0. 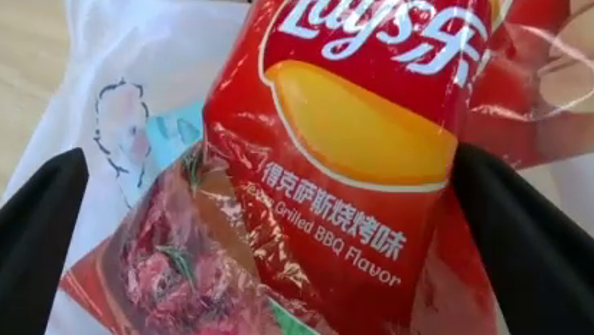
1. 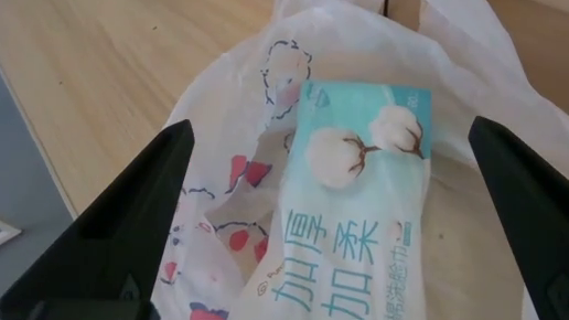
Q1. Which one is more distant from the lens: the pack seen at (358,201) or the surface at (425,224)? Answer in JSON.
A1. {"answer": "surface at (425,224)"}

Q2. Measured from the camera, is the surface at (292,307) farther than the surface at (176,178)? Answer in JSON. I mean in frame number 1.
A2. {"answer": true}

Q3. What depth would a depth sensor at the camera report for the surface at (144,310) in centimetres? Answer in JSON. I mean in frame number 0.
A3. {"answer_cm": 12.6}

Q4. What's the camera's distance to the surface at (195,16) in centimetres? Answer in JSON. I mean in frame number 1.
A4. {"answer_cm": 51.6}

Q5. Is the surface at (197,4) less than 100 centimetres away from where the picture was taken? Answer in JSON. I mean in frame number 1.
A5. {"answer": true}

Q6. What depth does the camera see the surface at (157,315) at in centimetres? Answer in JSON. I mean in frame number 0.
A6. {"answer_cm": 12.4}

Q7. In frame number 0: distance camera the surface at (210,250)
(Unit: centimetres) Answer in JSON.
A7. {"answer_cm": 12.1}

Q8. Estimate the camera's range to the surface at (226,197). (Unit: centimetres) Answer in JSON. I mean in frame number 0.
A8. {"answer_cm": 12.3}

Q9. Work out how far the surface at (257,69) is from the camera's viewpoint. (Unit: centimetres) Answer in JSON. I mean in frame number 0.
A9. {"answer_cm": 12.4}

